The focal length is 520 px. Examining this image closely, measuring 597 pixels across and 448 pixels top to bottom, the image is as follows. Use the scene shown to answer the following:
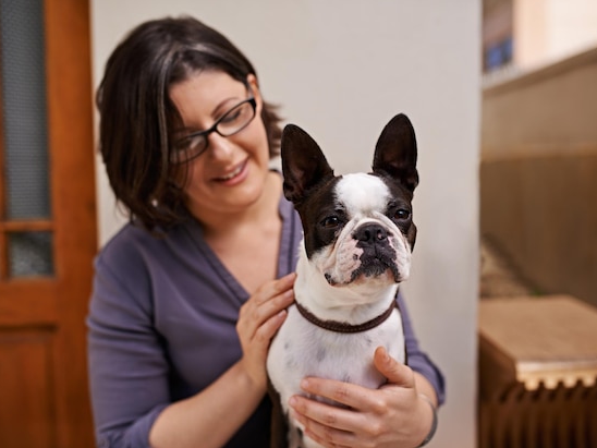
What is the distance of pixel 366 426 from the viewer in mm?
611

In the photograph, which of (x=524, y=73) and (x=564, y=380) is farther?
(x=524, y=73)

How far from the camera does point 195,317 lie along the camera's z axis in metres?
0.87

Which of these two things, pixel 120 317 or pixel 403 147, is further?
pixel 120 317

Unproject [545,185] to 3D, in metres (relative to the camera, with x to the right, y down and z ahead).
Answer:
(0.96, -0.15, 2.03)

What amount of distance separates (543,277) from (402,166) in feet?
6.79

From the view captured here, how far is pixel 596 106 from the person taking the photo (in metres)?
2.26

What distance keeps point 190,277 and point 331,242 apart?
1.45 feet

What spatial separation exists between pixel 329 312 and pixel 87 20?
1055 mm

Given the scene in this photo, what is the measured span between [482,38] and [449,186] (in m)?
0.30

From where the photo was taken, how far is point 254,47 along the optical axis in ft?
3.10

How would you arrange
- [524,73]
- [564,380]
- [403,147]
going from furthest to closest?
[524,73], [564,380], [403,147]

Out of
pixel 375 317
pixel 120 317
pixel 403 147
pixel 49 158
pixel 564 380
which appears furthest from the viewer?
pixel 49 158

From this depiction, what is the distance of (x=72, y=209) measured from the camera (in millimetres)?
1343

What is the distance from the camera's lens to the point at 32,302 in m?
1.38

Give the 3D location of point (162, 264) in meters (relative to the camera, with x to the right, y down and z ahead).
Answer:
(-0.23, 0.07, 0.89)

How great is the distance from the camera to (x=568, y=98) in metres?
2.26

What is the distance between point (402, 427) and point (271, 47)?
656 mm

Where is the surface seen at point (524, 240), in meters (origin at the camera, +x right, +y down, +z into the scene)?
(0.76, 0.06, 1.77)

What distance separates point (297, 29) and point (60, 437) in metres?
1.22

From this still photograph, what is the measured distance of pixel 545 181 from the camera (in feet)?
6.78

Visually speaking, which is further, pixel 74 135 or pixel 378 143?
pixel 74 135

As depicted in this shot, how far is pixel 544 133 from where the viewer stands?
2526mm
